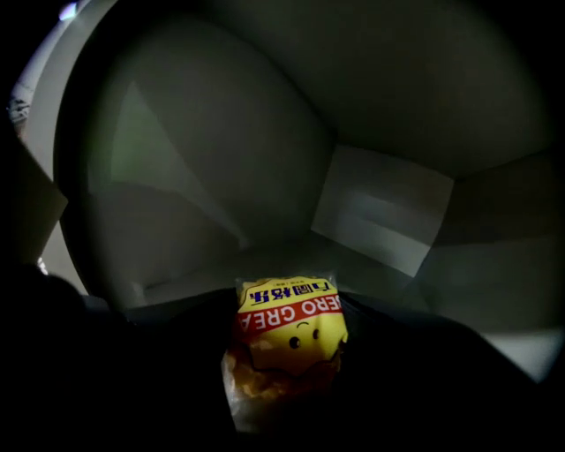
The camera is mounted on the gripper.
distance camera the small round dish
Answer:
I'd need a view that shows the small round dish, and this one doesn't.
